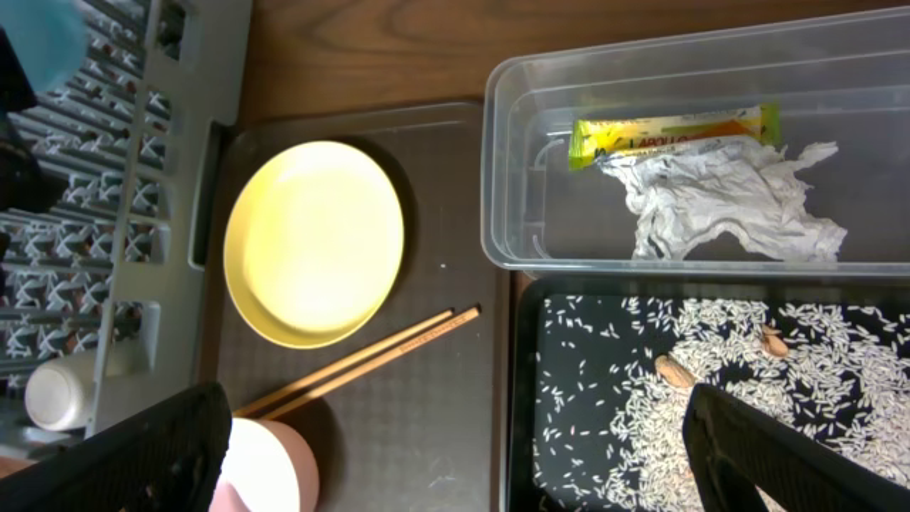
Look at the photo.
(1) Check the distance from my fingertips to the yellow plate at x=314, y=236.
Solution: approx. 35.9 centimeters
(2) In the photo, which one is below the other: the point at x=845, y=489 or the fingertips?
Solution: the point at x=845, y=489
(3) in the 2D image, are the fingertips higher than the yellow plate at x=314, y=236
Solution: no
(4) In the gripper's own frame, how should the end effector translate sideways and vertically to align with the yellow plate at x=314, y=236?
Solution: left by 12.8 centimeters, down by 9.2 centimeters
